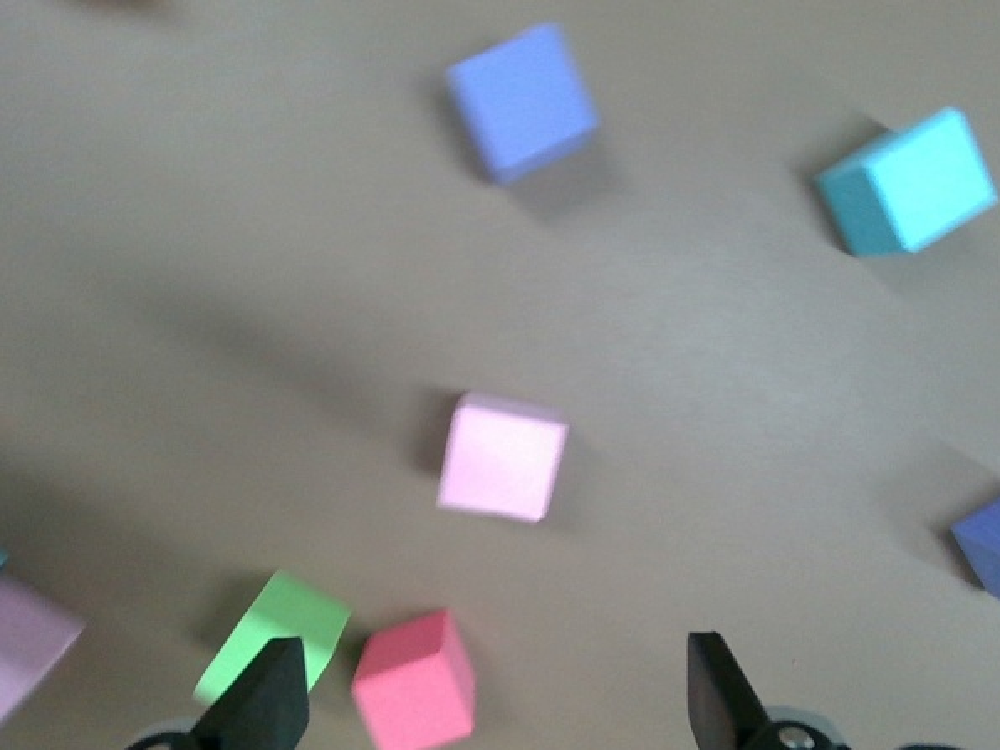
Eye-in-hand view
**If this photo were rotated a quarter turn clockwise, which part would the light cyan block at (910, 182) end up in, bottom or top?
[A] top [B] bottom**
B

**Should a gripper that must stay clear of the light cyan block at (910, 182) avoid moving left from the pink block at (502, 457), as seen by the camera?
[A] yes [B] no**
B

**With y measured downward from the top of the image, whose center has the higher y number, the light cyan block at (910, 182) or the pink block at (502, 457)?
[A] the light cyan block [B] the pink block**
B

